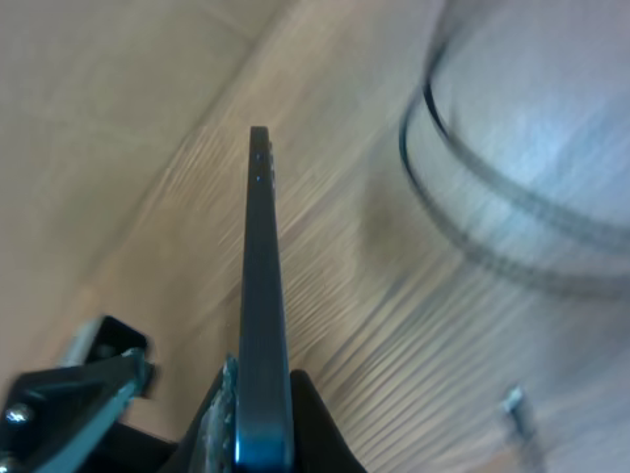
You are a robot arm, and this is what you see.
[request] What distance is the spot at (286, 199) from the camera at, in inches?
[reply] 15.3 in
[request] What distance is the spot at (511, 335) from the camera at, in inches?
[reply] 11.8 in
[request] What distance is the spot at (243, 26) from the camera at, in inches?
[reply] 15.1 in
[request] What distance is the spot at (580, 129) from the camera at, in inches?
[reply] 11.1 in
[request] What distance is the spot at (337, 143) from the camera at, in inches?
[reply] 14.3 in
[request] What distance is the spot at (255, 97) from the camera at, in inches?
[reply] 16.1 in
